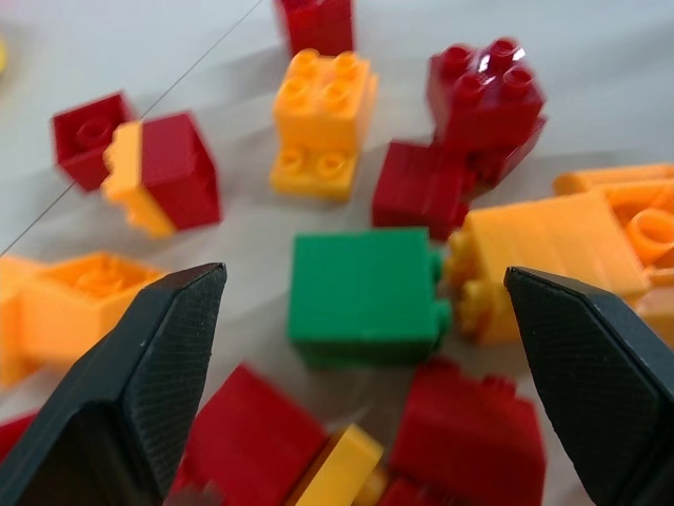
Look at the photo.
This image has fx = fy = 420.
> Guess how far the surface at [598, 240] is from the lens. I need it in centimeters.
10.5 cm
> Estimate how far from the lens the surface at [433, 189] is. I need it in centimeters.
13.9 cm
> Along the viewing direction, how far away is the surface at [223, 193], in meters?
0.163 m
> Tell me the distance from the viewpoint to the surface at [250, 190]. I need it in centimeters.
16.2 cm
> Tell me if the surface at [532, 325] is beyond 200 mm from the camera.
nope
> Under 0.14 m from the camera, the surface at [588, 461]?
yep
